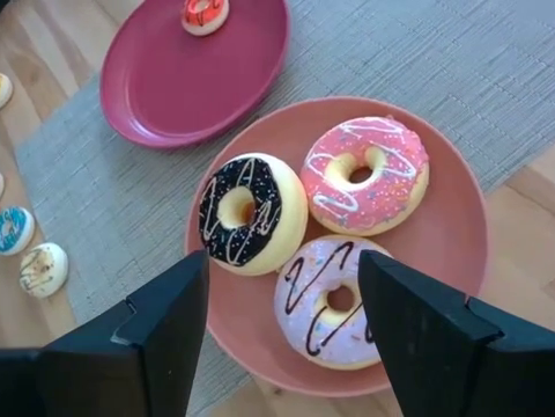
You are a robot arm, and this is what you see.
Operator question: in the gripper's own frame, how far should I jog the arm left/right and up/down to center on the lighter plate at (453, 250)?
Shift 10.6 centimeters right and 4.6 centimeters down.
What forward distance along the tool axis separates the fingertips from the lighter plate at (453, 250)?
The lighter plate at (453, 250): 10.3 centimeters.
